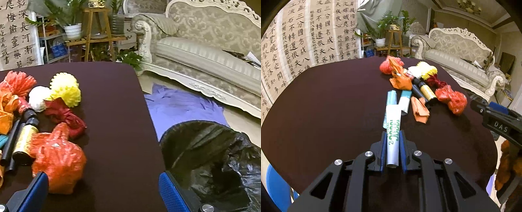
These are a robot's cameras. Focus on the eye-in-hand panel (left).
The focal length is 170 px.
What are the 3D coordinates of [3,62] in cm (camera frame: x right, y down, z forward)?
(-87.0, -34.6, 94.6)

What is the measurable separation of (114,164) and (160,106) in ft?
4.204

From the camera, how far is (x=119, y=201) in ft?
0.479

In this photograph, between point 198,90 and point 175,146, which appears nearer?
point 175,146

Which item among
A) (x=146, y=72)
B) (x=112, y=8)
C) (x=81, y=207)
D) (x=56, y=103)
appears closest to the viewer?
(x=81, y=207)

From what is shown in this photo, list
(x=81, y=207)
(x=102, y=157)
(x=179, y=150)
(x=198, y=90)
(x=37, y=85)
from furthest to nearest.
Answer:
1. (x=198, y=90)
2. (x=179, y=150)
3. (x=37, y=85)
4. (x=102, y=157)
5. (x=81, y=207)

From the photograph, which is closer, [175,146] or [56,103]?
[56,103]

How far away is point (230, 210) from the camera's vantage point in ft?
0.846

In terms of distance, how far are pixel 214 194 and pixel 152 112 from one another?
102.6 cm

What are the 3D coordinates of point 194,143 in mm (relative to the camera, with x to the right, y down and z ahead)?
(155, 84, 385)

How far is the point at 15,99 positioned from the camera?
0.731ft

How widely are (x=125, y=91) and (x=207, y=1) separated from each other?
227.3cm

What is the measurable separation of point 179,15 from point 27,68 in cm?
209.3

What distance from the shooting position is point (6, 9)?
2.679 ft

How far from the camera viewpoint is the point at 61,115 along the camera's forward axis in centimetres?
21.7

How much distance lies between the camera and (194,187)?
0.393 meters

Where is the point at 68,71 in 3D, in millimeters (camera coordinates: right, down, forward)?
(-149, -88, 400)

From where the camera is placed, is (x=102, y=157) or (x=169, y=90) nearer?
(x=102, y=157)

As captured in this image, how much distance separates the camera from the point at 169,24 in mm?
1855

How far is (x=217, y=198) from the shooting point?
0.331 meters

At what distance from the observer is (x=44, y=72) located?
1.297 ft

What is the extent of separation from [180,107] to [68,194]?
55.09 inches

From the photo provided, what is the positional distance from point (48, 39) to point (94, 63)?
1.298 m
